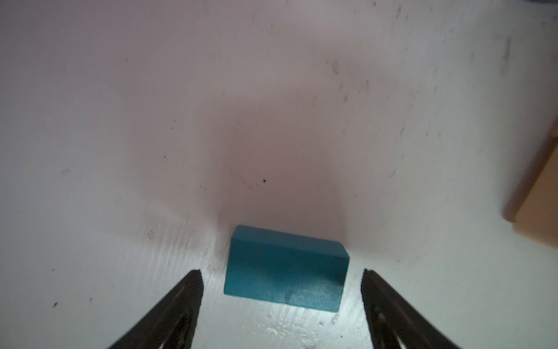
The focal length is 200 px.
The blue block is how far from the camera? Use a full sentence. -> In camera coordinates, the blue block has a depth of 9.6 centimetres.
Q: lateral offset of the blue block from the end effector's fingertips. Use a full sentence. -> The lateral move that lines the hand up with the blue block is 0.1 centimetres to the right.
